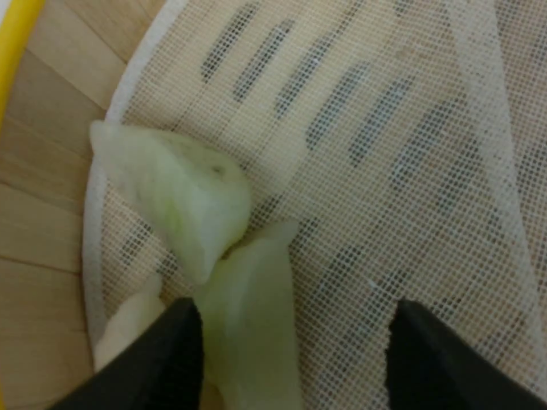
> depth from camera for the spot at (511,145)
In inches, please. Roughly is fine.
roughly 5 in
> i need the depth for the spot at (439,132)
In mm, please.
roughly 139 mm
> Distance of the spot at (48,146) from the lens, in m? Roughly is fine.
roughly 0.14 m
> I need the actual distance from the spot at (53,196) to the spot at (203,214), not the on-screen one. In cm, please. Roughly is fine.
roughly 4 cm
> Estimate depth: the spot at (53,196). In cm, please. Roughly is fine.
roughly 14 cm
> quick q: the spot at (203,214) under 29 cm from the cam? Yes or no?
yes
